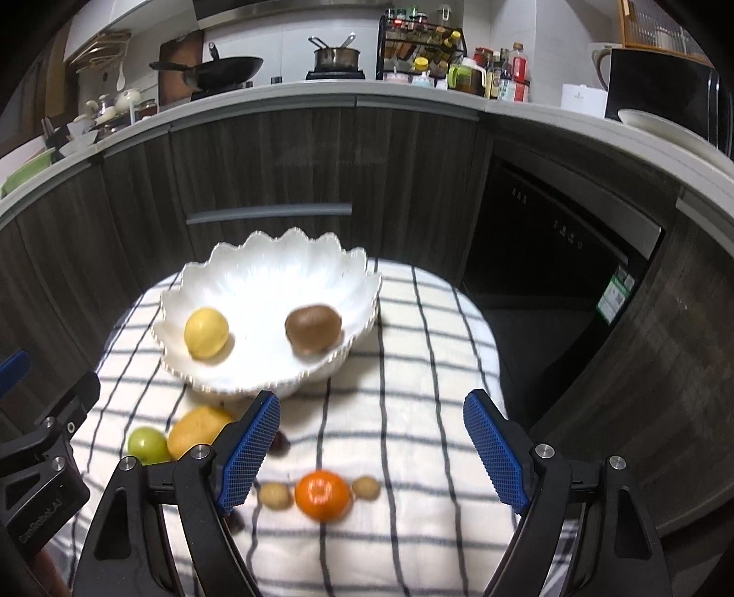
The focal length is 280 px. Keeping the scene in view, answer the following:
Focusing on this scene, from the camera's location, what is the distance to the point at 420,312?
0.397 meters

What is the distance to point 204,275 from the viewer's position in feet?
1.195

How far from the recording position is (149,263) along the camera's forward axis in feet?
2.910

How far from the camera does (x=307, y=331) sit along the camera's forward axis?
29.3 cm

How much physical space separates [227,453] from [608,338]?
495 millimetres

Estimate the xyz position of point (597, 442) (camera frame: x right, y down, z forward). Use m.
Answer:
(0.380, 0.210, 0.324)

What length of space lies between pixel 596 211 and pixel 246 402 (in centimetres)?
57.6

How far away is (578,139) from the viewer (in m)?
0.329

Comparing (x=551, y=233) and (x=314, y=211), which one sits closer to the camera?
(x=551, y=233)

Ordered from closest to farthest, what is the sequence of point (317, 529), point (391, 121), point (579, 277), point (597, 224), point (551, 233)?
1. point (317, 529)
2. point (597, 224)
3. point (579, 277)
4. point (551, 233)
5. point (391, 121)

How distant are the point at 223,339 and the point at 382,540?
27.3 cm

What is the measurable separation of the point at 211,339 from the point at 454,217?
0.818 meters

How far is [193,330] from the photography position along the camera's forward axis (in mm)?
277

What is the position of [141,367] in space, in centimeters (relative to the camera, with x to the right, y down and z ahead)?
(-31.2, 6.9, 28.7)

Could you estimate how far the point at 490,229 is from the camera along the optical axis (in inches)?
29.65

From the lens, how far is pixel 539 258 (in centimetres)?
52.6

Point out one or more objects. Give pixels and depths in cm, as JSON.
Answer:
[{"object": "green apple", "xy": [147, 444], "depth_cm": 18.2}, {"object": "dishwasher", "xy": [560, 248], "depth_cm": 45.0}, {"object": "lemon", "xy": [205, 332], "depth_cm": 28.1}, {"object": "kiwi", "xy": [313, 327], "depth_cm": 29.3}, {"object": "white scalloped bowl", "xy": [275, 262], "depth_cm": 41.9}, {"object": "mango", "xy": [197, 430], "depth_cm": 21.3}]
